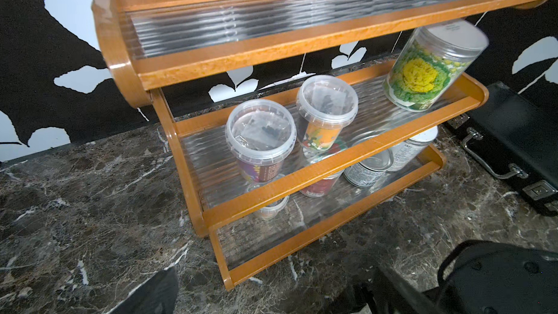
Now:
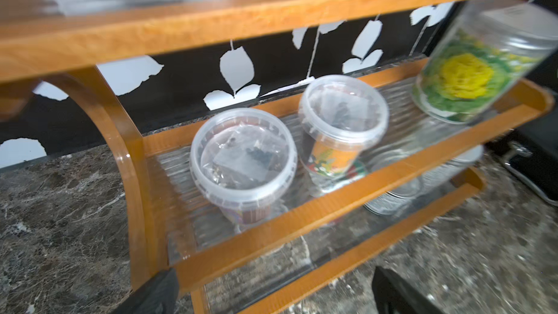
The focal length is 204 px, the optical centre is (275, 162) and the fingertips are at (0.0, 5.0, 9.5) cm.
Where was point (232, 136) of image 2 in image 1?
[251, 118]
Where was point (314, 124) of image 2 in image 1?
[307, 110]
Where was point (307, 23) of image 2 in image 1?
[303, 52]
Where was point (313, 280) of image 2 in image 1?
[307, 236]
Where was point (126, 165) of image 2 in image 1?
[174, 140]
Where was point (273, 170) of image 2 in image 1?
[280, 140]
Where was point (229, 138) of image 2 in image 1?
[249, 120]
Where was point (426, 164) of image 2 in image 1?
[390, 142]
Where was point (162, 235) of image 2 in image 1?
[199, 190]
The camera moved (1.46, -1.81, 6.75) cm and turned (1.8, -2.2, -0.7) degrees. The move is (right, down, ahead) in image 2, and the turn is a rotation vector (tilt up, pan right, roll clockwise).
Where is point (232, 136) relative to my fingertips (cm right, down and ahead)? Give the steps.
Match in image 1: (251, 118)
Lens distortion: small
Without the rotation = (251, 118) rotated by (-1.8, 2.2, 0.7) degrees = (260, 125)
Disparity in x = 260 - 232 = 28 px
Pixels from centre = 260 - 275 = -15 px
Depth = (focal length * move right - pixels from centre * move ahead) / disparity = (204 * 1.46 - (-15) * 6.75) / 28 = (297.84 - (-101.25)) / 28 = 399.09 / 28 = 14.3 cm
Right of the camera = (x - centre x) * depth / focal length = (232 - 275) * 14.3 / 204 = -3.0 cm
Down from the camera = (y - centre y) * depth / focal length = (136 - 162) * 14.3 / 204 = -1.8 cm
Offset = (right, down, depth) - fingertips = (-3.0, -1.8, 14.3) - (0.0, 5.0, 9.5) = (-3.0, -6.8, 4.8) cm
Between the fingers? no
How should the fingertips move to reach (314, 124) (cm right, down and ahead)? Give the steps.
Match in image 1: (307, 110)
Lens distortion: small
Without the rotation = (307, 110) rotated by (-1.8, 2.2, 0.7) degrees = (315, 117)
Disparity in y = 117 - 124 = -7 px, too small to triangulate
Estimated depth: about 15.1 cm
Right of the camera: about 2.9 cm
Down from the camera: about -2.6 cm
Offset = (right, down, depth) - fingertips = (2.9, -2.6, 15.1) - (0.0, 5.0, 9.5) = (2.9, -7.6, 5.6) cm
Between the fingers? no
